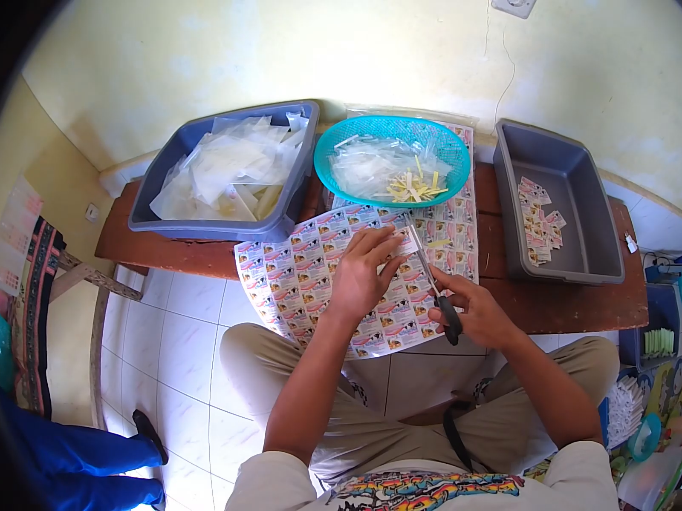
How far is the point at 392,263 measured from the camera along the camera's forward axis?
398 mm

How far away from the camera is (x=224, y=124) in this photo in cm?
60.1

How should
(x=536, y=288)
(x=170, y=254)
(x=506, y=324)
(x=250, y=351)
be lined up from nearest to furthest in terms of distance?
(x=506, y=324), (x=250, y=351), (x=536, y=288), (x=170, y=254)

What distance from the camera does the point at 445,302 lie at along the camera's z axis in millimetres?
332

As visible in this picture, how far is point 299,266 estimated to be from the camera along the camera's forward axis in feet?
1.775

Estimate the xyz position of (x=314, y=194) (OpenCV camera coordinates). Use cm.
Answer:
(-6.5, -14.7, 61.8)

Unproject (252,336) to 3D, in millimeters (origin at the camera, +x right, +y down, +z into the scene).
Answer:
(-142, 126, 386)

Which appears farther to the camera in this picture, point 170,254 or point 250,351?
point 170,254

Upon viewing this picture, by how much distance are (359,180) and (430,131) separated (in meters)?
0.225

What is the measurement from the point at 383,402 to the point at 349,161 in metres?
0.660

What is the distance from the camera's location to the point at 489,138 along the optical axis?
1.831ft

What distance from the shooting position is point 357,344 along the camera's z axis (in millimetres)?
478

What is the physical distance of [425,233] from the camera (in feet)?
1.744

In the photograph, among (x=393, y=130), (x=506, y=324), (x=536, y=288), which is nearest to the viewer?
(x=506, y=324)

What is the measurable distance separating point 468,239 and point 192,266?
673 millimetres

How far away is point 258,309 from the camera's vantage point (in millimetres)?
567

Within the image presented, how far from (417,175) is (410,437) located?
1.804 ft

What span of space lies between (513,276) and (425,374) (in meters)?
0.419

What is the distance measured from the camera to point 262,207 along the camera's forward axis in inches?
20.42

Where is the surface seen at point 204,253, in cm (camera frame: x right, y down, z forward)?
(-34.9, -0.7, 60.5)

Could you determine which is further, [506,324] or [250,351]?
[250,351]

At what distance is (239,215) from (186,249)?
249 millimetres
